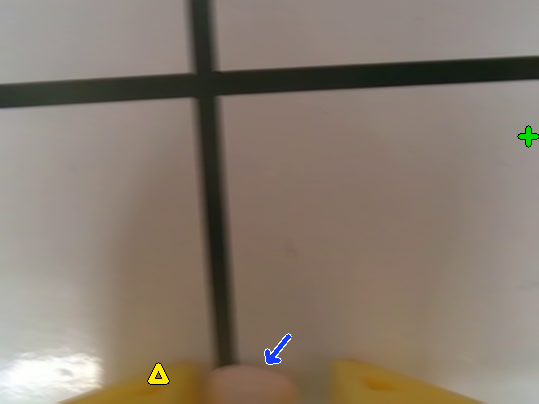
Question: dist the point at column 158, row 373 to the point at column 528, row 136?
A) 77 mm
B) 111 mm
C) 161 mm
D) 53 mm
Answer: A

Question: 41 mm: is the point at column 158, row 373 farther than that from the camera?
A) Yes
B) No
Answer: A

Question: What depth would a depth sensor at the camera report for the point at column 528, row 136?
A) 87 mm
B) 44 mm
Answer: A

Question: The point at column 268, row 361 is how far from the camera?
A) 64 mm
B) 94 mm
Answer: B

